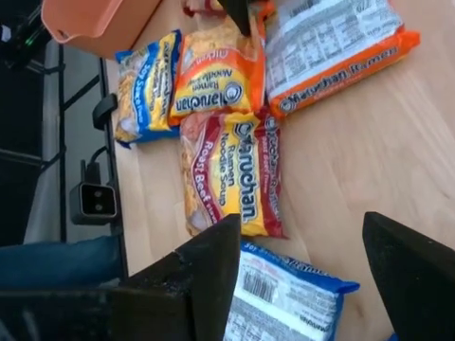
Q: Shift the hand to face the blue-and-yellow packet at [149, 64]: how much over and up or down? (in cm)
A: Left: 16.2 cm, then up: 4.9 cm.
Q: Would you need to slide right to line up with the orange Maruchan packet at [336, 39]?
A: Yes.
Q: In the end effector frame, what up/down move lines me up with the orange Maruchan packet at [336, 39]? (in cm)
A: Up: 7.1 cm.
Q: Along the approach direction, how far must the gripper still advance to reach the orange Maruchan packet at [336, 39]? (in cm)
A: 18.1 cm.
